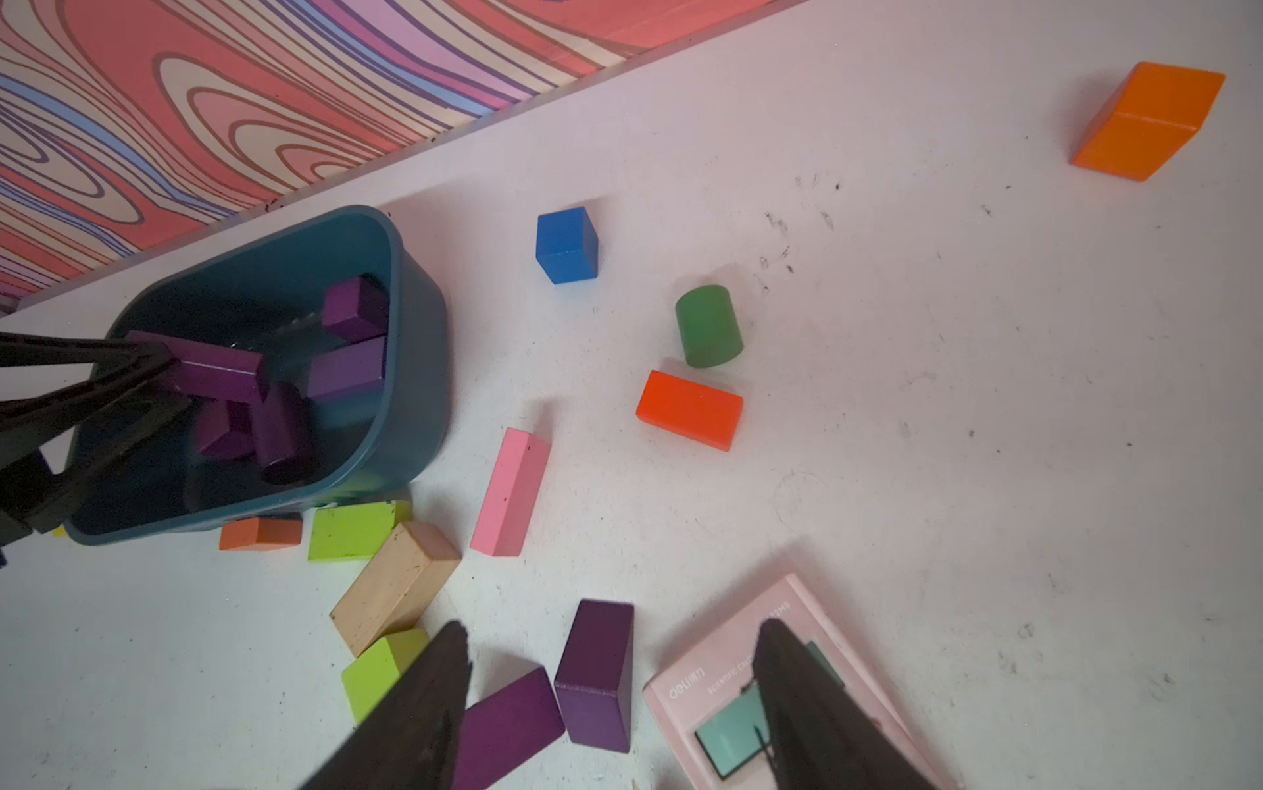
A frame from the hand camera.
The real-world width of the pink bar at (523, 451) is close to 2.7cm.
Between the teal storage bin at (247, 300) and the pink bar at (523, 451), the one that lies farther from the camera is the teal storage bin.
